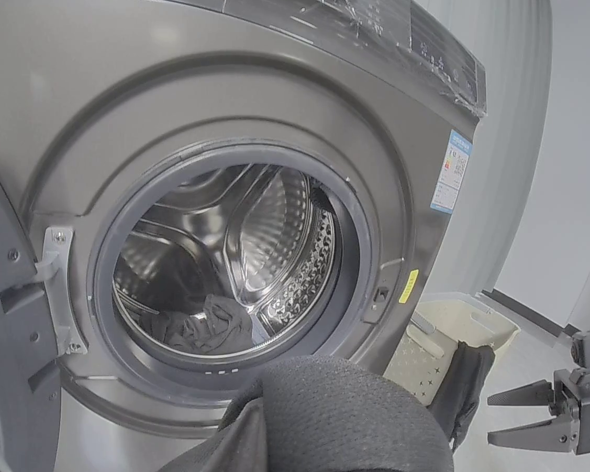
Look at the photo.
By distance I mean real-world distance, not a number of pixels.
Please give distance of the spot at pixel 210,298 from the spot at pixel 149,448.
approximately 304 millimeters
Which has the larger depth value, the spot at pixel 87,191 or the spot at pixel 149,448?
the spot at pixel 149,448
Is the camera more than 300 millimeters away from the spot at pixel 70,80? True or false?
false
